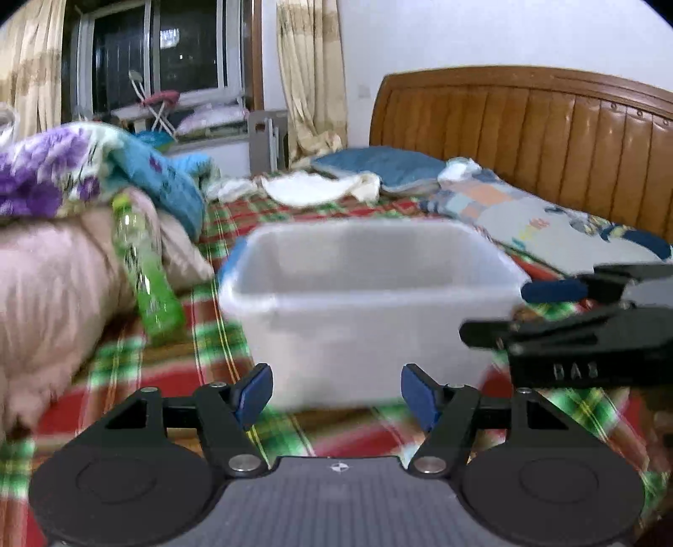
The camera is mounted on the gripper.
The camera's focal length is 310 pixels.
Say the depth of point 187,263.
It's about 49.0 centimetres away.

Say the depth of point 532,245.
It's about 58.6 centimetres away.

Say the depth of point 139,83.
It's about 165.0 centimetres away.

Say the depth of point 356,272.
It's about 39.0 centimetres away.

